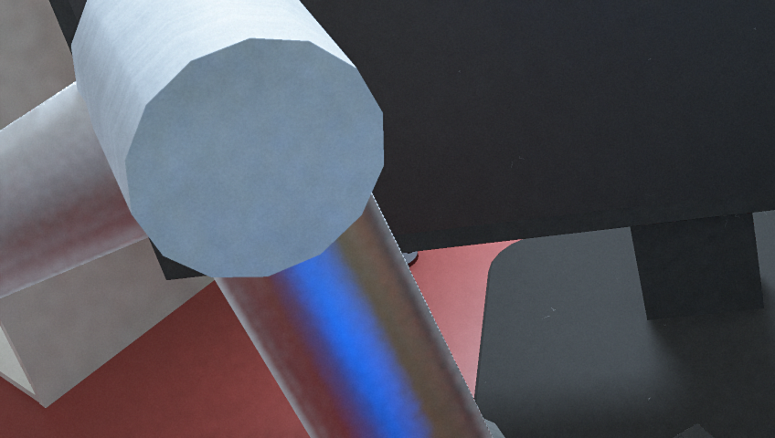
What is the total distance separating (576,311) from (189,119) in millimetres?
421

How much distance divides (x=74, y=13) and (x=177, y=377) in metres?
0.23

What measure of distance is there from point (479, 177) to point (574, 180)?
0.04 meters

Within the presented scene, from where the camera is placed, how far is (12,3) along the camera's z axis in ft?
2.33

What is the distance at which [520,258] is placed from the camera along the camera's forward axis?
78.0 centimetres

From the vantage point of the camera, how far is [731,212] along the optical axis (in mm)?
662

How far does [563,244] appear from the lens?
78.1cm

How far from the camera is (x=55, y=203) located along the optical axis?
1.370ft

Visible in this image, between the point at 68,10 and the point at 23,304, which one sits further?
the point at 23,304

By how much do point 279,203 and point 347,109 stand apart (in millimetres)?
29

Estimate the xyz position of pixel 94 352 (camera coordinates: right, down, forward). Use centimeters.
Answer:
(-15.8, 7.2, 80.4)

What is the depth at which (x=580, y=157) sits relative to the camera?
25.72 inches

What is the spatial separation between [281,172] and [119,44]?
5.2cm

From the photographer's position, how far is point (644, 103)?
2.076 feet

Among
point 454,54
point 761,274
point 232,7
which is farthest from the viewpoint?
point 761,274

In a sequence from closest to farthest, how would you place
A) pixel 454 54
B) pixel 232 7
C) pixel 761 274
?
pixel 232 7, pixel 454 54, pixel 761 274

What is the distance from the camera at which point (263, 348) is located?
416 millimetres

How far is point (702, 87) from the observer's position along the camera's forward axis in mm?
624

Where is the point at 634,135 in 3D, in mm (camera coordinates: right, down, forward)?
(107, -36, 643)

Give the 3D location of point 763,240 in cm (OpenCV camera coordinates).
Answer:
(18.8, 1.1, 74.5)

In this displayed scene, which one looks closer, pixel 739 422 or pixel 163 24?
pixel 163 24

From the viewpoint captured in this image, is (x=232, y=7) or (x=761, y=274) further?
(x=761, y=274)

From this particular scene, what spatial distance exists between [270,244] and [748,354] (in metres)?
0.37
